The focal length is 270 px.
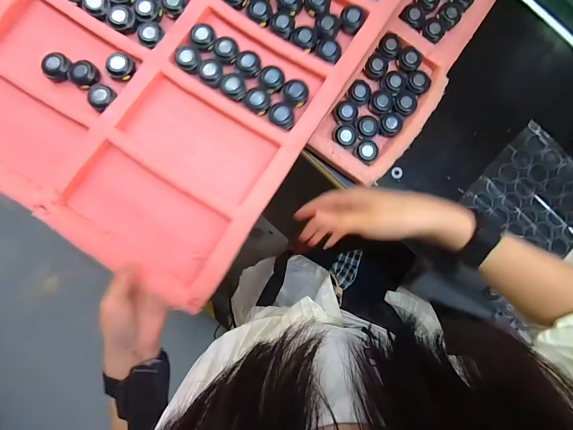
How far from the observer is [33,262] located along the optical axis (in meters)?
1.196

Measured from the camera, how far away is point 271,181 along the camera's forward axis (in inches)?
11.41

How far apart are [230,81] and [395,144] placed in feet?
0.696

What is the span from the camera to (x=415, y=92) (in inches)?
13.69

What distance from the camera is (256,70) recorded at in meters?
0.307

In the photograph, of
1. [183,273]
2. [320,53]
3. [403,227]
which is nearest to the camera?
[403,227]

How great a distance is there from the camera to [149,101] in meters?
0.302

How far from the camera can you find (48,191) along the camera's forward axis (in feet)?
0.920

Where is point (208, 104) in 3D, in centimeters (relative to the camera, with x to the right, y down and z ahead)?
(-8.7, -12.3, 30.5)

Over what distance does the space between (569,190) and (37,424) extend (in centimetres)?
188.1

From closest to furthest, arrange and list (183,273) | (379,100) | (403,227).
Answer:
(403,227) < (183,273) < (379,100)

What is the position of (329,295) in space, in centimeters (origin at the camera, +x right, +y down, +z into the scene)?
(6.1, 11.3, 38.8)

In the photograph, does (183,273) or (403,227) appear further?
(183,273)

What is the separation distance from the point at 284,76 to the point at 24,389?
1.652 meters

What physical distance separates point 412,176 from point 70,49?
0.437 m

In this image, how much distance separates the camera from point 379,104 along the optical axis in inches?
13.57

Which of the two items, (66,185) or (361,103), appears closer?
(66,185)

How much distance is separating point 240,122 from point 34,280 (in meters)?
1.433

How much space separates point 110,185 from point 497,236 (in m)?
0.370

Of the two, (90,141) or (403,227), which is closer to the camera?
(403,227)

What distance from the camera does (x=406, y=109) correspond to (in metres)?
0.346

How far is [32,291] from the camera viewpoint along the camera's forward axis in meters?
1.193

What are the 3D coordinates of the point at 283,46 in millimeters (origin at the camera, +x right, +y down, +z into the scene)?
(-3, -192, 313)
